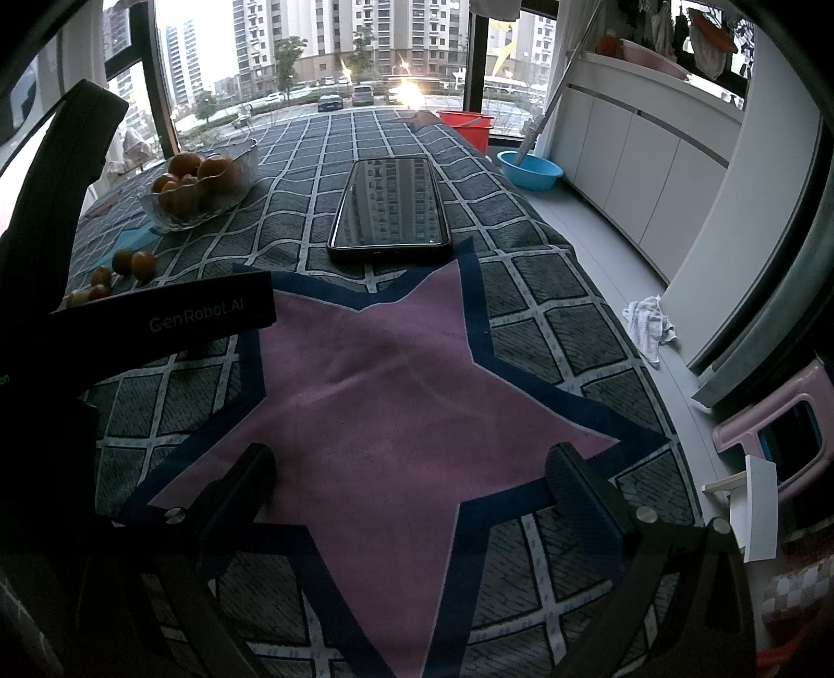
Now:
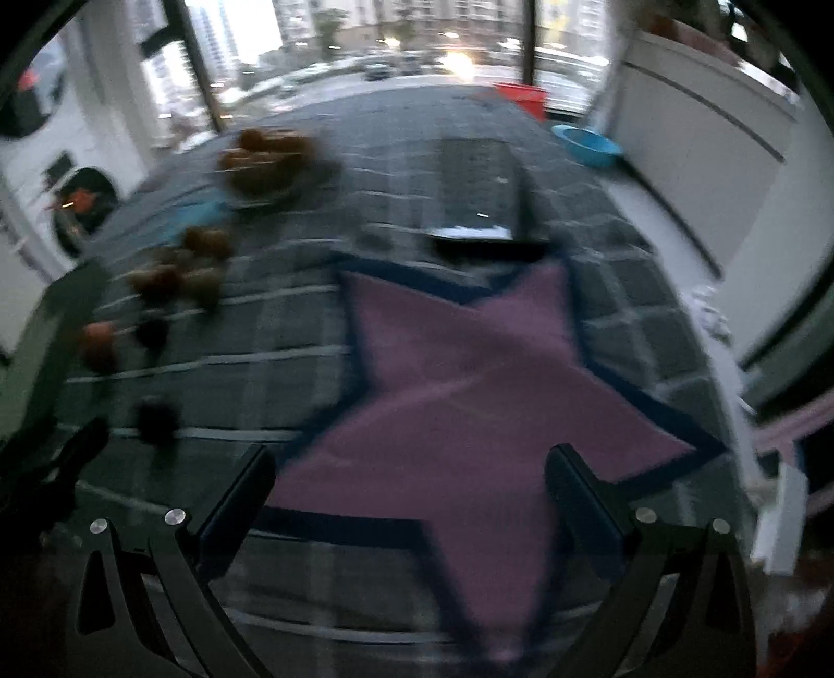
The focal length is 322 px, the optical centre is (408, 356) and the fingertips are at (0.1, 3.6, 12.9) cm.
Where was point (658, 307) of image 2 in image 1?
[572, 300]
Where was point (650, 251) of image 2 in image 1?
[566, 248]
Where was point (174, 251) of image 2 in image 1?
[107, 272]
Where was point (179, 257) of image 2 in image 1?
[111, 279]
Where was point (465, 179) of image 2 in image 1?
[381, 195]
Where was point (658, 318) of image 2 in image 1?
[573, 311]
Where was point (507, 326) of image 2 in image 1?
[400, 327]
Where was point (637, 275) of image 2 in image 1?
[548, 271]
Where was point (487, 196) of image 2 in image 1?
[398, 209]
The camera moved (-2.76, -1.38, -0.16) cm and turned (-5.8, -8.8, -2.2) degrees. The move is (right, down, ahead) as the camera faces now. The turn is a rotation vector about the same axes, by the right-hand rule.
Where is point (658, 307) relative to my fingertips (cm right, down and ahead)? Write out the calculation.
In image 1: (572, 300)
Lens distortion: too large to triangulate
Depth by eye ~ 13.9 cm
Right of the camera ~ 14.0 cm
Down from the camera ~ -2.8 cm
Offset = (right, down, depth) - fingertips = (14.0, -2.8, 13.9) - (0.1, 3.6, 12.9) = (13.9, -6.4, 1.0) cm
Between the fingers? no
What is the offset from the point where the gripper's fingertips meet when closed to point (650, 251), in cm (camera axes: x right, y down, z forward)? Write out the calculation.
In image 1: (566, 248)
Lens distortion: too large to triangulate
Depth by eye ~ 16.1 cm
Right of the camera ~ 16.1 cm
Down from the camera ~ -7.0 cm
Offset = (right, down, depth) - fingertips = (16.1, -7.0, 16.1) - (0.1, 3.6, 12.9) = (16.0, -10.6, 3.2) cm
Between the fingers? no
